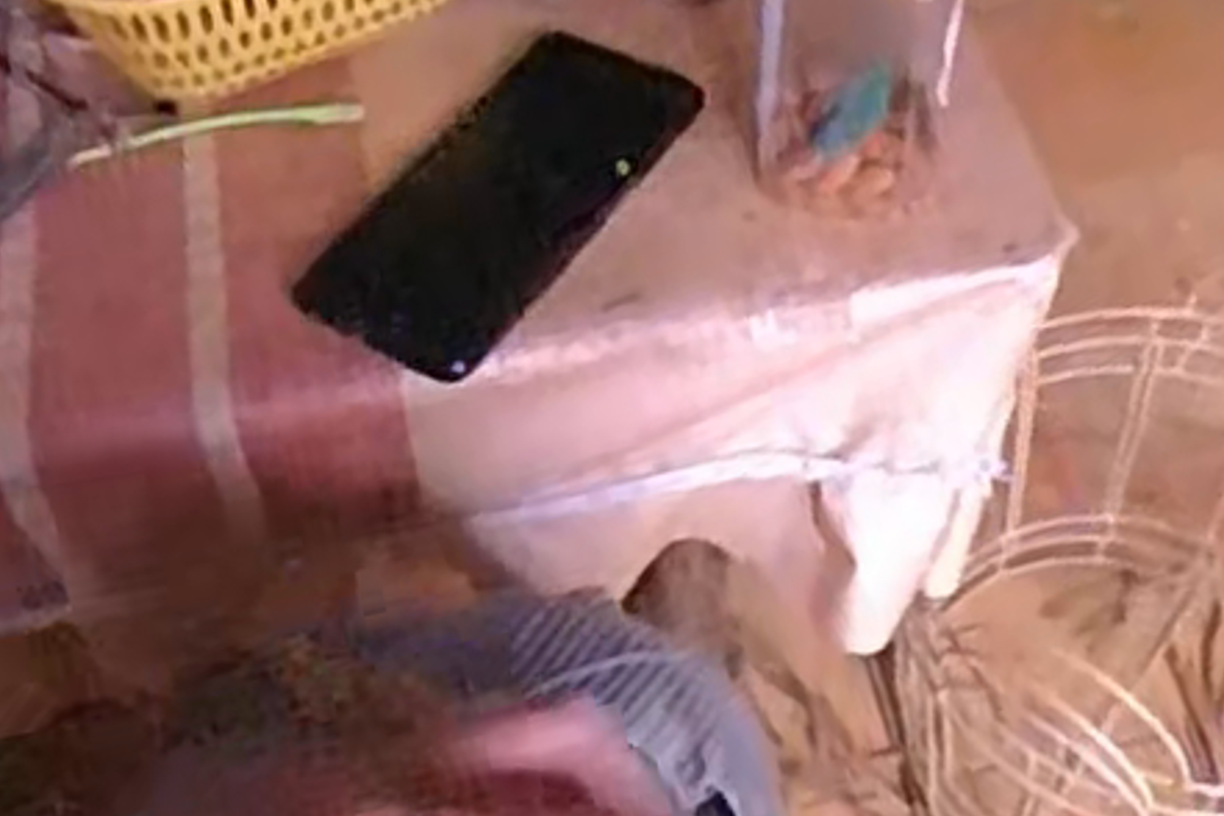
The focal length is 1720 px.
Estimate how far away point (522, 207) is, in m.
0.620
